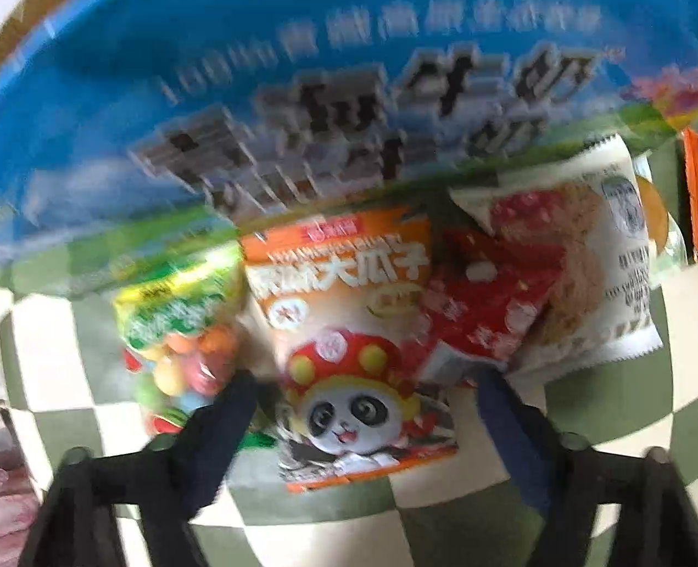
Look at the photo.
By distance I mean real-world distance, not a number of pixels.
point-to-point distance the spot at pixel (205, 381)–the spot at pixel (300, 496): 8 centimeters
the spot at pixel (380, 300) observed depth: 14 centimeters
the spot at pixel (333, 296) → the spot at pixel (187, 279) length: 7 centimeters
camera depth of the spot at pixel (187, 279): 14 centimeters
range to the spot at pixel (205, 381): 14 centimeters
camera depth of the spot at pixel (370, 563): 14 centimeters
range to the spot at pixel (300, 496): 15 centimeters
